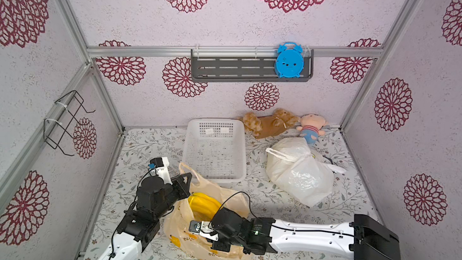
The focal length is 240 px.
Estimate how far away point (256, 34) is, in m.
0.916
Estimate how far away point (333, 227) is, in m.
0.484
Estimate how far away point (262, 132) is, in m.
1.135
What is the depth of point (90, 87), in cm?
104.4
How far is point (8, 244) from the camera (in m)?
0.622
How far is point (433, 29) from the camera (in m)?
0.748
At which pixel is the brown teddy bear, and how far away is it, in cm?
(260, 127), 110.6 cm
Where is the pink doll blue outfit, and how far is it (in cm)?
(311, 125), 115.6 cm
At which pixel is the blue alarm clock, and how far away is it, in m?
(289, 59), 0.919 m
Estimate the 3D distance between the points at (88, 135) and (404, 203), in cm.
128.1
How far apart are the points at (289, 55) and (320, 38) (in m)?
0.146
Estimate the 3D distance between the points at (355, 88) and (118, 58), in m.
1.068
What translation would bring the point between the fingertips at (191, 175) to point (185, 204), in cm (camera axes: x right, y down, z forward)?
-1.6, 9.3, -2.5
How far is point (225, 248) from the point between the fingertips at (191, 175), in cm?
25.2
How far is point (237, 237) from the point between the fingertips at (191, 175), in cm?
28.1
